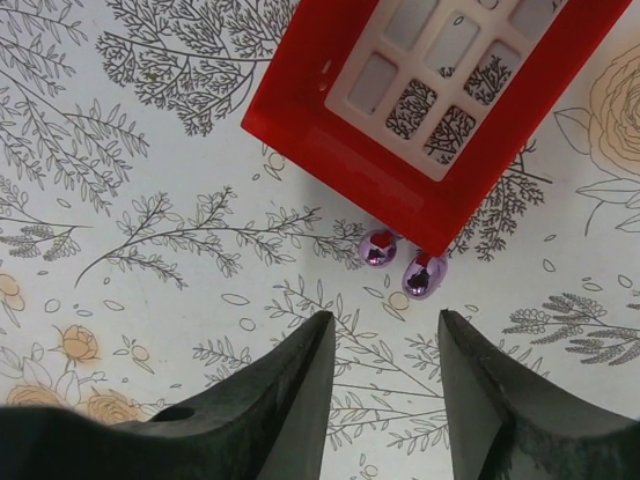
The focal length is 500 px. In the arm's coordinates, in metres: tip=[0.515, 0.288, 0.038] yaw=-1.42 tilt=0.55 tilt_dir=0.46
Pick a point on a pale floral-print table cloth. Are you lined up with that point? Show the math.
Pale floral-print table cloth: at (119, 244)
Going straight down, the gripper lands at: (402, 283)
Gap right in the image ≈ -0.112 m
Gap up in the image ≈ 0.009 m
Image right, in the arm's axes = (cos(yaw), sin(yaw)) = (cos(-1.42), sin(-1.42)) = (0.150, -0.989)
Image up, in the arm's axes = (-sin(yaw), cos(yaw)) = (0.989, 0.150)
Move = gap right * image right + gap up * image up = -0.112 * (0.150, -0.989) + 0.009 * (0.989, 0.150) = (-0.008, 0.112) m
Goal = tip + move = (0.515, 0.288) + (-0.008, 0.112) = (0.507, 0.400) m
Distance to move = sqrt((-0.008)^2 + 0.112^2) = 0.112 m
Lined up (within 0.02 m)? 0.112 >= 0.02, so no
